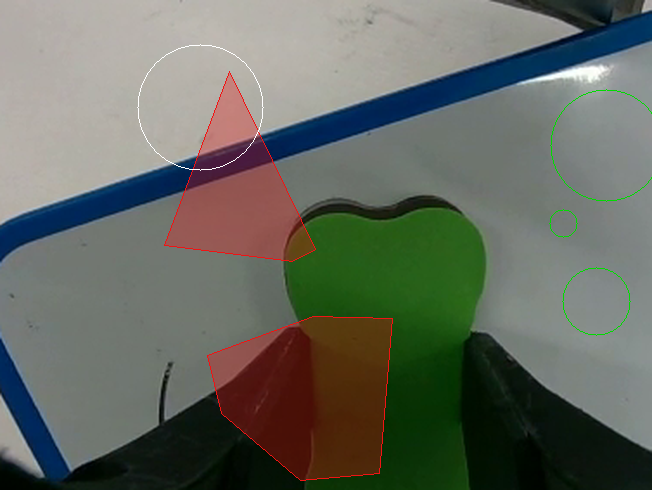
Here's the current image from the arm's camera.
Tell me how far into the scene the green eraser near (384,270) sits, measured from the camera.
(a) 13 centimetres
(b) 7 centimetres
(a) 13 centimetres

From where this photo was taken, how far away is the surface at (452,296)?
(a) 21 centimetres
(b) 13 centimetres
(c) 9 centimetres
(b) 13 centimetres

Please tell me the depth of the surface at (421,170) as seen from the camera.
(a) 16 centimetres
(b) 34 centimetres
(a) 16 centimetres

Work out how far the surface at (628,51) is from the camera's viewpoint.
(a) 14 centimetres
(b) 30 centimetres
(a) 14 centimetres

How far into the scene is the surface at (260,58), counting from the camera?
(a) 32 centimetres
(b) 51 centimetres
(a) 32 centimetres

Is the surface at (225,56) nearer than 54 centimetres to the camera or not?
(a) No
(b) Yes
(b) Yes

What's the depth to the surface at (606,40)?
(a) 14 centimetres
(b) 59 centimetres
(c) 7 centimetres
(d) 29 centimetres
(a) 14 centimetres

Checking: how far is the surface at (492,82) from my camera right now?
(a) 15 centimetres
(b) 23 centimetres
(a) 15 centimetres

